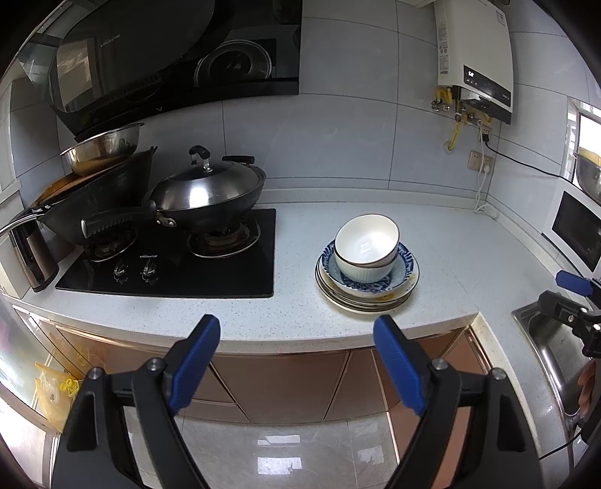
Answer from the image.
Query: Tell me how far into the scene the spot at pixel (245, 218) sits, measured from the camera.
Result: 76.2 centimeters
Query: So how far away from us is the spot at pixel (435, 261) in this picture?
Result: 59.5 centimeters
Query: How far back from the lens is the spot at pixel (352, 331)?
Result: 42.3 centimeters
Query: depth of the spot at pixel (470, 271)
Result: 55.5 centimeters
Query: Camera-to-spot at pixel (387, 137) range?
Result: 79.4 centimeters
